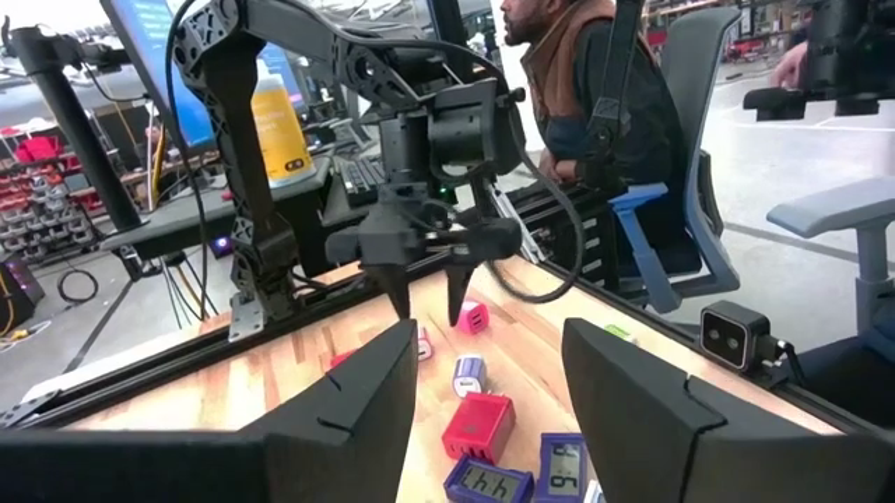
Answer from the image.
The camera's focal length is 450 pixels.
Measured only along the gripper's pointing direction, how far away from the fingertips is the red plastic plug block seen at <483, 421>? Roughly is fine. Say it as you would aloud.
twenty-two centimetres
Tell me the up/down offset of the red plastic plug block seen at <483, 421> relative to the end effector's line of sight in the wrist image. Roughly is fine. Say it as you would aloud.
twenty-one centimetres down
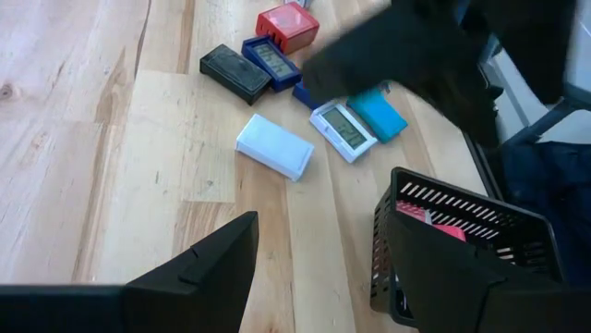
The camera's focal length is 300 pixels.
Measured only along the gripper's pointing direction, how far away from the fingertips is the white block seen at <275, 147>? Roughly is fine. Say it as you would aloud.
fifteen centimetres
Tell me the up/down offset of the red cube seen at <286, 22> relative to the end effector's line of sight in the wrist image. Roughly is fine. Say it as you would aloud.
nine centimetres up
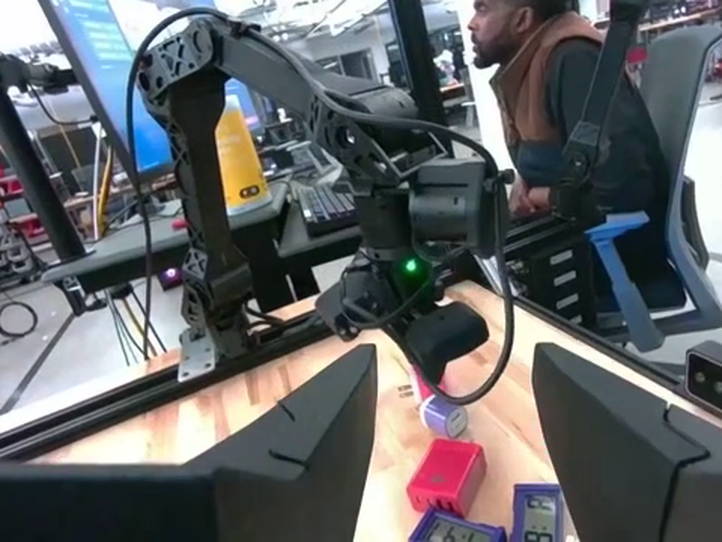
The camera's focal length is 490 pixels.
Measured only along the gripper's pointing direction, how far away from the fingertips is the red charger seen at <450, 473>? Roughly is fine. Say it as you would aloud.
twenty-one centimetres
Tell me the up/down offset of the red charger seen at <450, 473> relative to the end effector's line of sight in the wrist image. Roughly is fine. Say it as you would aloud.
twenty-two centimetres down
